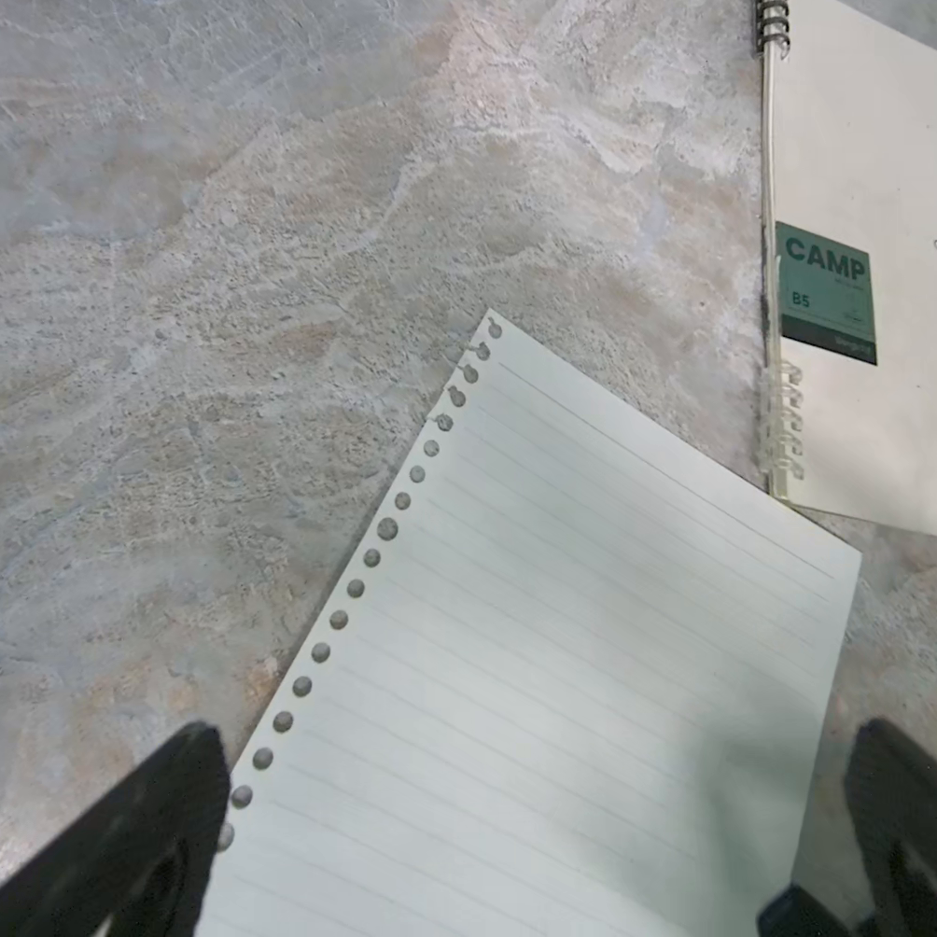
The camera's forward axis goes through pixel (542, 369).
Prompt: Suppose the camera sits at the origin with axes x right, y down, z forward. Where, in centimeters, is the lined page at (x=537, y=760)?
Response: (0.1, 11.0, 19.9)

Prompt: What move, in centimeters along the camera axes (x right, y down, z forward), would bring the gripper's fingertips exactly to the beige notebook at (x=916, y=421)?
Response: (17.6, -3.6, 19.4)

